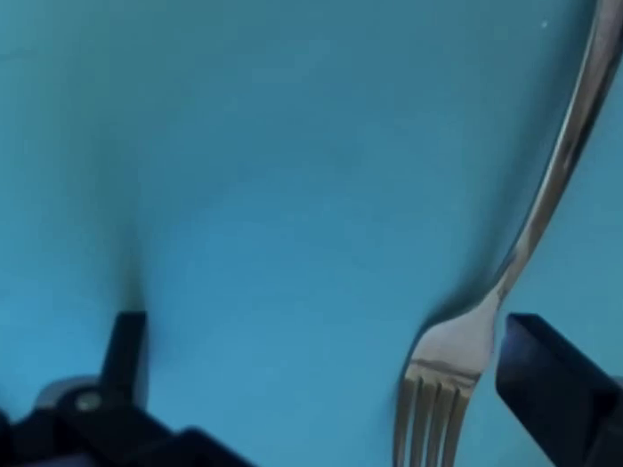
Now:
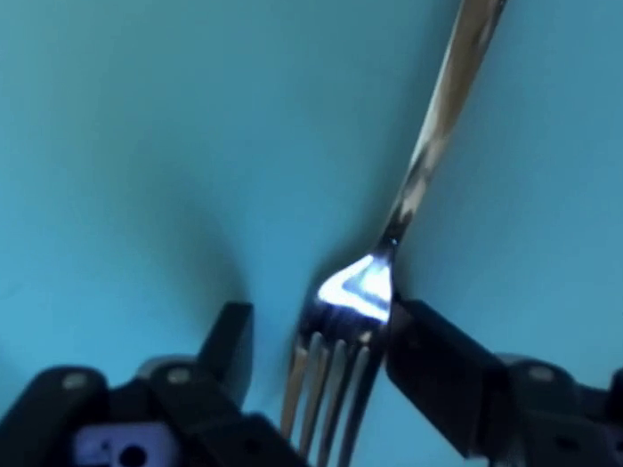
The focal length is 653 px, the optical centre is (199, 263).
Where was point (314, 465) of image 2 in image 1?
on the gripper
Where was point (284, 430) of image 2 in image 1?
on the gripper
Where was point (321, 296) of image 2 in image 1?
moved
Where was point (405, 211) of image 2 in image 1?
moved
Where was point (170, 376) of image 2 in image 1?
on the gripper
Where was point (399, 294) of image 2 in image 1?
moved
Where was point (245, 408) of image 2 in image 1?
on the gripper
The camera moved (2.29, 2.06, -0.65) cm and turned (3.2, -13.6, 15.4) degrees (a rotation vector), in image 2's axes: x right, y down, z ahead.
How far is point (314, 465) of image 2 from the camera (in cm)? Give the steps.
Same point in image 1: it moves with the camera, so can't triangulate
Estimated depth ≈ 9.1 cm
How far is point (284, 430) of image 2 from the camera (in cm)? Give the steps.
Same point in image 1: it moves with the camera, so can't triangulate
Estimated depth ≈ 9.9 cm
